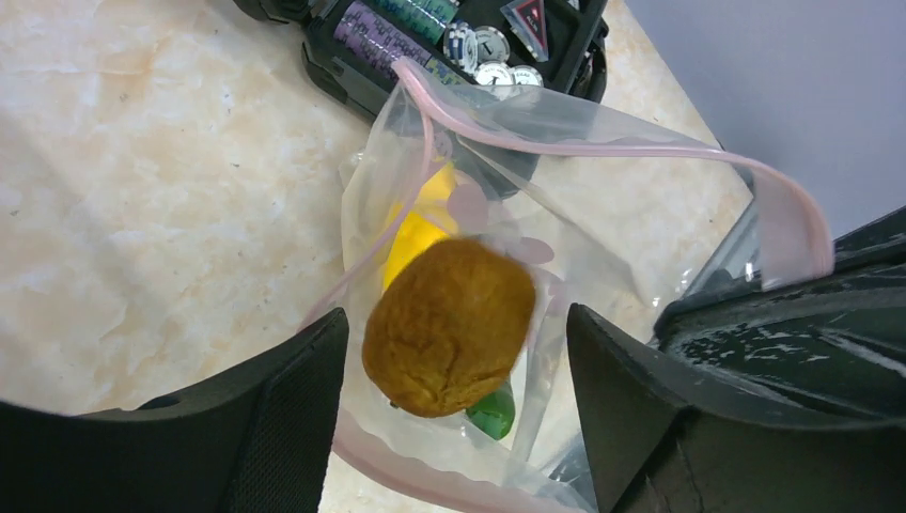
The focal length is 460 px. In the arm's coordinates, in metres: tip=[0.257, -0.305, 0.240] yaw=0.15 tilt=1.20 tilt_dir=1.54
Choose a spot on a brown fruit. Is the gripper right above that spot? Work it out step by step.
Brown fruit: at (451, 315)
Where the gripper would land: (460, 316)
Offset right in the picture ≈ -0.010 m
Offset up in the picture ≈ -0.004 m
Picture right, in the arm's axes = (cos(yaw), sin(yaw)) = (cos(0.15), sin(0.15)) = (0.989, 0.149)
Picture up, in the arm's axes = (-sin(yaw), cos(yaw)) = (-0.149, 0.989)
Move = offset right × picture right + offset up × picture up = -0.010 × (0.989, 0.149) + (-0.004) × (-0.149, 0.989) = (-0.009, -0.005) m
Goal = tip + move = (0.257, -0.305) + (-0.009, -0.005) = (0.248, -0.310) m
Length of the move = √((-0.009)² + (-0.005)²) = 0.010 m
Lined up (within 0.02 m)? 0.010 < 0.02, so yes
